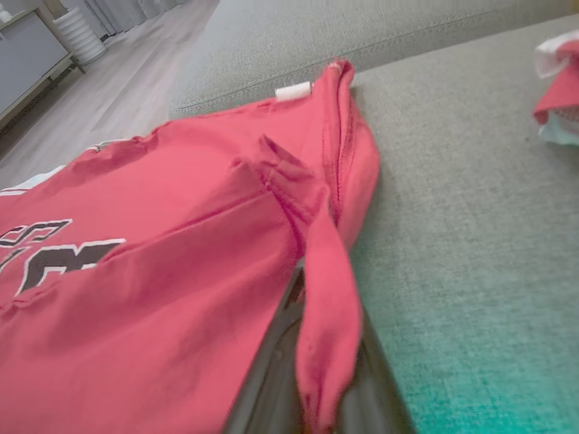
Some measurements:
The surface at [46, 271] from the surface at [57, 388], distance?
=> 3.4 in.
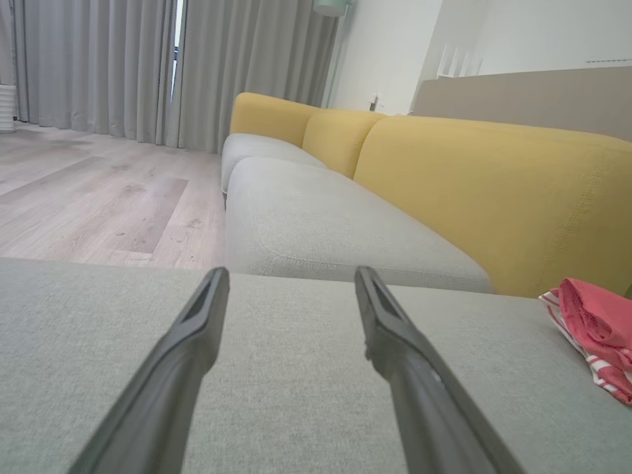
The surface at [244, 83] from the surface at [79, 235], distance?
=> 105.3 in.
